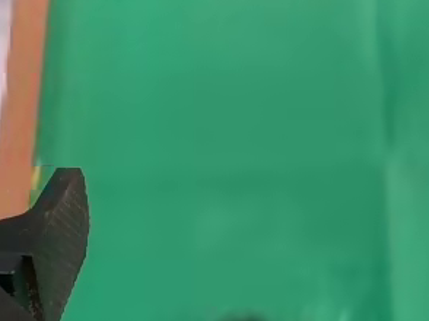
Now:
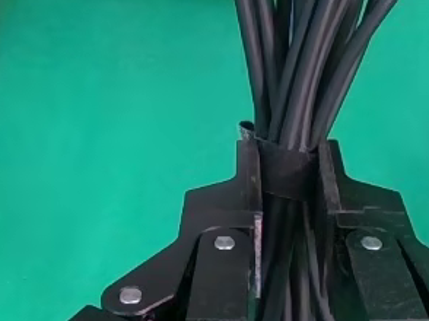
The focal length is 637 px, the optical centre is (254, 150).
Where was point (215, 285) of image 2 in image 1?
on the gripper
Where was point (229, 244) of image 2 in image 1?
on the gripper
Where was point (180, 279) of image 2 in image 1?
on the gripper
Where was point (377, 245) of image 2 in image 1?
on the gripper
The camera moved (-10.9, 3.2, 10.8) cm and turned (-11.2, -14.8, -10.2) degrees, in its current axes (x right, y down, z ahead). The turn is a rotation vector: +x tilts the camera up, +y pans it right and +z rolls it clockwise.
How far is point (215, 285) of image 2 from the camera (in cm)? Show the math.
Same point in image 1: it moves with the camera, so can't triangulate
Estimated depth ~ 10.9 cm
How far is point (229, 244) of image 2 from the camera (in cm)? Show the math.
Same point in image 1: it moves with the camera, so can't triangulate
Estimated depth ~ 12.1 cm
